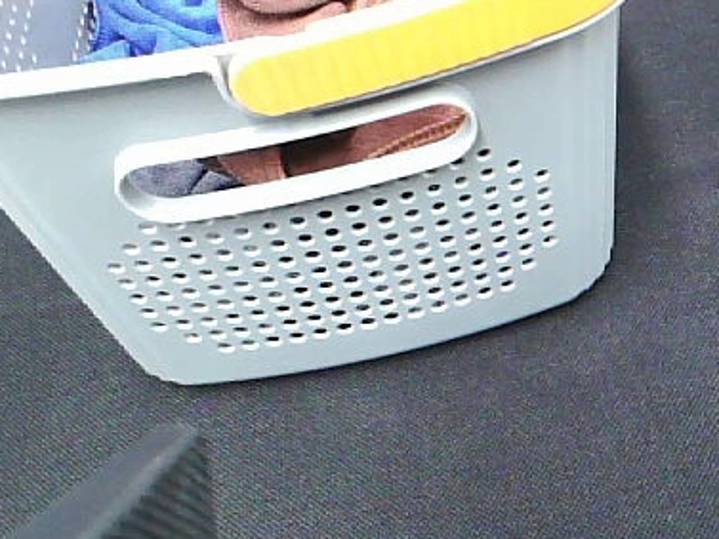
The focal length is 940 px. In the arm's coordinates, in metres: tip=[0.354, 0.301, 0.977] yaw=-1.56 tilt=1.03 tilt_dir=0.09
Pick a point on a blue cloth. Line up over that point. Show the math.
Blue cloth: pixel (149, 8)
Spot straight below the gripper: below the image
Error right in the image ≈ -0.192 m
Error up in the image ≈ 0.345 m
Image right, in the arm's axes = (cos(yaw), sin(yaw)) = (cos(-1.56), sin(-1.56)) = (0.011, -1.000)
Image up, in the arm's axes = (-sin(yaw), cos(yaw)) = (1.000, 0.011)
Move = error right × image right + error up × image up = -0.192 × (0.011, -1.000) + 0.345 × (1.000, 0.011) = (0.343, 0.196) m
Target = tip + move = (0.354, 0.301) + (0.343, 0.196) = (0.697, 0.497) m
Distance to move = √(0.343² + 0.196²) = 0.395 m
Lined up already (within 0.02 m)? 0.395 ≥ 0.02, so no
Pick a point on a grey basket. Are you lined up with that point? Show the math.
Grey basket: pixel (359, 265)
Spot straight below the gripper: below the image
Error right in the image ≈ -0.071 m
Error up in the image ≈ 0.174 m
Image right, in the arm's axes = (cos(yaw), sin(yaw)) = (cos(-1.56), sin(-1.56)) = (0.011, -1.000)
Image up, in the arm's axes = (-sin(yaw), cos(yaw)) = (1.000, 0.011)
Move = error right × image right + error up × image up = -0.071 × (0.011, -1.000) + 0.174 × (1.000, 0.011) = (0.173, 0.073) m
Target = tip + move = (0.354, 0.301) + (0.173, 0.073) = (0.527, 0.374) m
Distance to move = √(0.173² + 0.073²) = 0.188 m
Lined up (within 0.02 m)? 0.188 ≥ 0.02, so no
